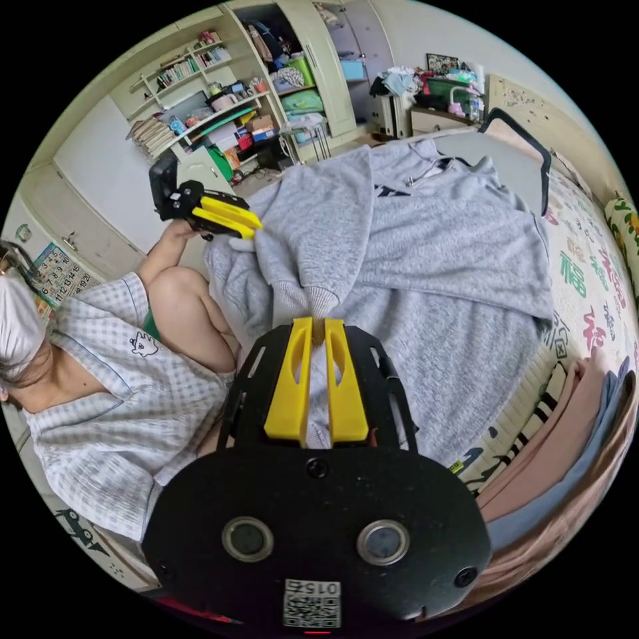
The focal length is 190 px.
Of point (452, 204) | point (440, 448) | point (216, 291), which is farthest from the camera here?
point (216, 291)

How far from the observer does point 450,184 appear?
0.308 m

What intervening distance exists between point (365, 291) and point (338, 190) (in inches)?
10.86

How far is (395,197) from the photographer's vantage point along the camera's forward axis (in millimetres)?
309

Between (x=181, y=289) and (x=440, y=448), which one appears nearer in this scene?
(x=440, y=448)

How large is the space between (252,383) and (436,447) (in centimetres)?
21.6

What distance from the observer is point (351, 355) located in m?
0.092

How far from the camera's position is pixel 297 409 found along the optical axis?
6.7 cm

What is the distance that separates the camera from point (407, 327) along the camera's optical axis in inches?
8.17

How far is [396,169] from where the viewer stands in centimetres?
37.3

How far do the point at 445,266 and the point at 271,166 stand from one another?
8.101ft

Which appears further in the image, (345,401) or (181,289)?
(181,289)

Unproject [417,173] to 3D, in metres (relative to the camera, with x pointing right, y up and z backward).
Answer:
(0.243, 0.387, -0.349)

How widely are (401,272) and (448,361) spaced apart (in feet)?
0.427

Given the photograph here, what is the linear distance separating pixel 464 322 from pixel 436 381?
0.086 m

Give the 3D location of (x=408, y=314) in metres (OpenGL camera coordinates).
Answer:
(0.105, 0.014, -0.214)

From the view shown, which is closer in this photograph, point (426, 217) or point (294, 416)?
point (294, 416)

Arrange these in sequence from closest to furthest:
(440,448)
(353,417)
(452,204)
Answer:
(353,417)
(440,448)
(452,204)

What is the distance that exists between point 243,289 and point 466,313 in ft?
1.149

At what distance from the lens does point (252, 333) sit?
0.268 metres

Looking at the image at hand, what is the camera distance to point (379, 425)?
0.061m

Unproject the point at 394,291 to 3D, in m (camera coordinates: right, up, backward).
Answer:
(0.098, 0.047, -0.240)

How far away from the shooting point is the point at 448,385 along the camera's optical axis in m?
0.182
